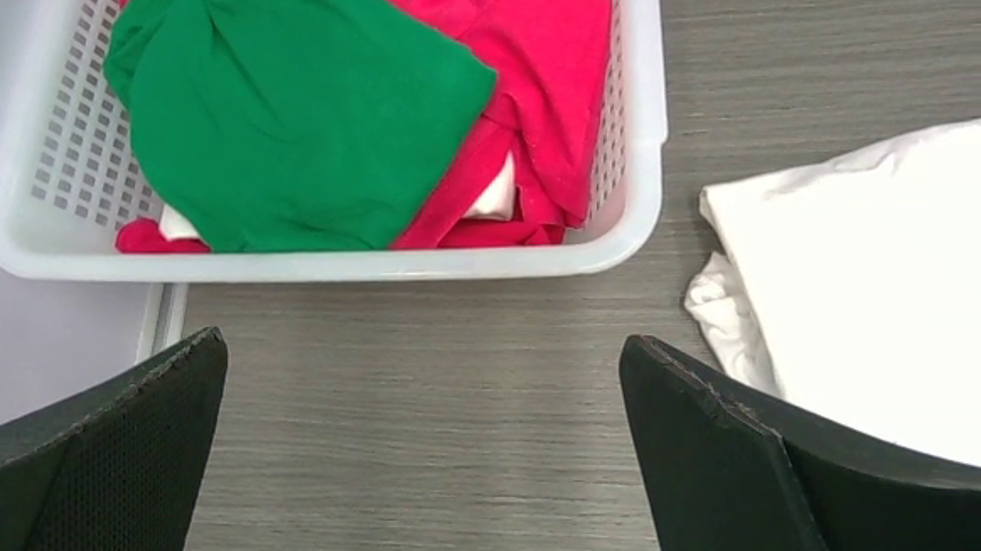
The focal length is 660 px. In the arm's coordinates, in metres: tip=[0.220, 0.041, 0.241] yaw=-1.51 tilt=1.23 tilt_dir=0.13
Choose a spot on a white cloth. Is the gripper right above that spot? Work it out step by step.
White cloth: pixel (852, 250)
Going straight down, the gripper lands at: (512, 437)
Gap right in the image ≈ 0.175 m
Gap up in the image ≈ 0.082 m
Image right, in the arm's axes = (cos(yaw), sin(yaw)) = (cos(-1.51), sin(-1.51)) = (0.061, -0.998)
Image up, in the arm's axes = (-sin(yaw), cos(yaw)) = (0.998, 0.061)
Move = gap right × image right + gap up × image up = 0.175 × (0.061, -0.998) + 0.082 × (0.998, 0.061) = (0.093, -0.170) m
New position = tip + move = (0.220, 0.041) + (0.093, -0.170) = (0.313, -0.129) m
Distance to move = √(0.093² + (-0.170)²) = 0.194 m
Lined up (within 0.02 m)? 0.194 ≥ 0.02, so no
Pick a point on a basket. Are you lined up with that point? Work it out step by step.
Basket: pixel (68, 186)
Going straight down, the gripper lands at: (512, 437)
Gap right in the image ≈ -0.250 m
Gap up in the image ≈ 0.142 m
Image right, in the arm's axes = (cos(yaw), sin(yaw)) = (cos(-1.51), sin(-1.51)) = (0.061, -0.998)
Image up, in the arm's axes = (-sin(yaw), cos(yaw)) = (0.998, 0.061)
Move = gap right × image right + gap up × image up = -0.250 × (0.061, -0.998) + 0.142 × (0.998, 0.061) = (0.126, 0.258) m
New position = tip + move = (0.220, 0.041) + (0.126, 0.258) = (0.346, 0.299) m
Distance to move = √(0.126² + 0.258²) = 0.287 m
Lined up (within 0.02 m)? 0.287 ≥ 0.02, so no
